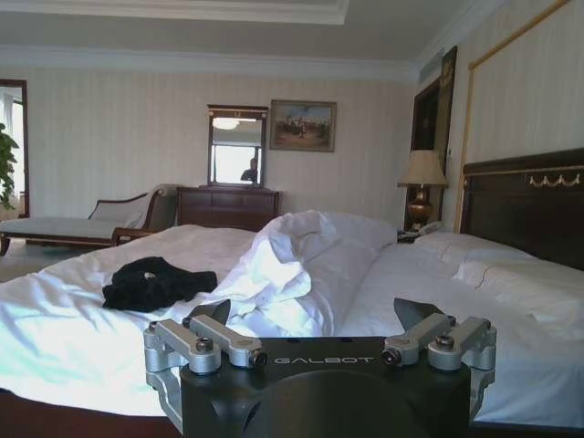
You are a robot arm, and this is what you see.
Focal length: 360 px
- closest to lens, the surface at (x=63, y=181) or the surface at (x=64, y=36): surface at (x=64, y=36)
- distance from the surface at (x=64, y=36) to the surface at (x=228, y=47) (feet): 6.0
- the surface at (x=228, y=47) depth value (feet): 13.3
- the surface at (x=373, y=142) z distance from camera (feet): 14.4
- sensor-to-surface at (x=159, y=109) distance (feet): 14.6
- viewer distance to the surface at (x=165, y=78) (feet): 14.4
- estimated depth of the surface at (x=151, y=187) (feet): 14.9
